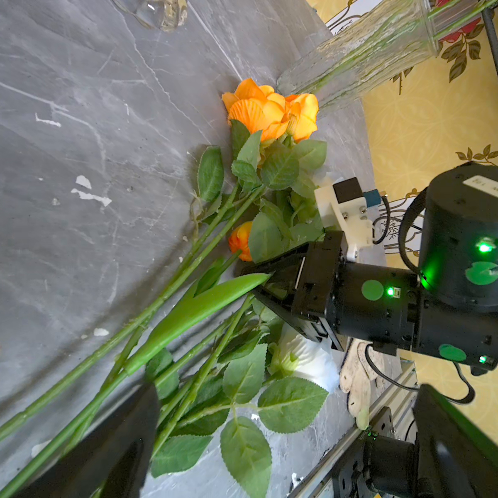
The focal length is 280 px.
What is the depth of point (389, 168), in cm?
73.1
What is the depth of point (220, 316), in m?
0.263
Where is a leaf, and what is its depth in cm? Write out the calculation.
Location: (245, 452)
Opposite edges: (228, 469), (269, 447)
Size in the image = √((269 − 228)² + (469 − 447)²) = 47 px
Physical size ≈ 3.2 cm
Depth = focal length × physical size / size in the image = 280 × 3.2 / 47 = 19.1 cm
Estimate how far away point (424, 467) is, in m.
0.086
